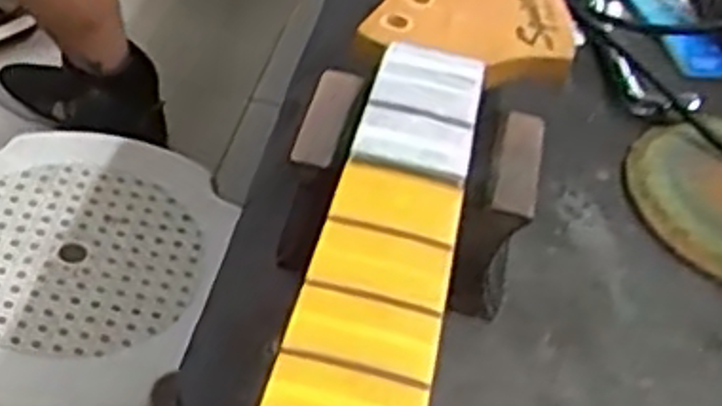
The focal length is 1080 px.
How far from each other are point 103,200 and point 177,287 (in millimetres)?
122

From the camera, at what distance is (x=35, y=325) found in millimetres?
812

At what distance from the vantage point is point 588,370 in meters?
0.43

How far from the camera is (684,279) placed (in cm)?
47.6

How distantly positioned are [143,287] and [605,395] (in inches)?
20.03

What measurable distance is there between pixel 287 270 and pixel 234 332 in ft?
0.13

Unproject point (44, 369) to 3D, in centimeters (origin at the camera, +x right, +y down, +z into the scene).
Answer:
(-23.3, 12.2, 78.2)

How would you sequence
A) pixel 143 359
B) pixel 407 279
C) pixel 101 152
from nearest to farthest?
pixel 407 279
pixel 143 359
pixel 101 152

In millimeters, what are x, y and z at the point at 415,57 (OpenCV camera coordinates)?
(22, -58, 435)

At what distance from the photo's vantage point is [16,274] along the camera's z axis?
84.4cm

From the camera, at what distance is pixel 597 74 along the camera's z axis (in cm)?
57.9

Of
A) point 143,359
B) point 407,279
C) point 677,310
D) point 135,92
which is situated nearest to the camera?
point 407,279

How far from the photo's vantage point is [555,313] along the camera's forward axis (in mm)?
447

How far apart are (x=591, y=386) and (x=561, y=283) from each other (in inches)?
2.06

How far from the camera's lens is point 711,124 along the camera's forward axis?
542mm

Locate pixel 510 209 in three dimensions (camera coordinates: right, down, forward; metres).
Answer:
(0.054, 0.002, 0.397)

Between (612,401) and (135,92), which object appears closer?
(612,401)

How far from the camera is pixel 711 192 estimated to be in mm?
507

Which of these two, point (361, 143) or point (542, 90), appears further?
point (542, 90)

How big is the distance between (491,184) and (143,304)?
0.49m

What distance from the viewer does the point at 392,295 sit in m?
0.34

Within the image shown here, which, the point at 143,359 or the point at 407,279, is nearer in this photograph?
the point at 407,279

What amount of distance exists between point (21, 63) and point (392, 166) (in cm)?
132.1
